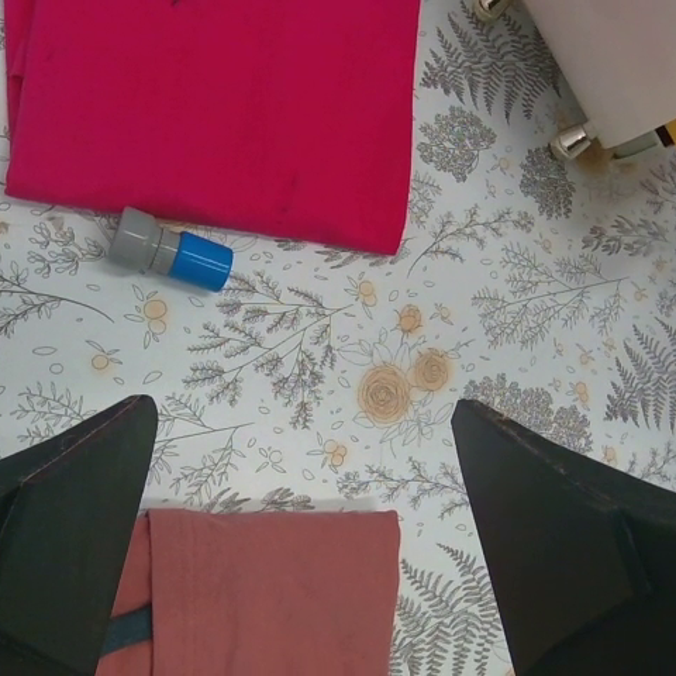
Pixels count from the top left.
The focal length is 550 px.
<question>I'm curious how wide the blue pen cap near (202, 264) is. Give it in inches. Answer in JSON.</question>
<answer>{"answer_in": 1.2}</answer>
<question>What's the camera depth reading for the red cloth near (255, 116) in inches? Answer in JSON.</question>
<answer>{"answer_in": 13.2}</answer>
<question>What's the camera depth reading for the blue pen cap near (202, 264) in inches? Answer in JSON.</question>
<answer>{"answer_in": 12.1}</answer>
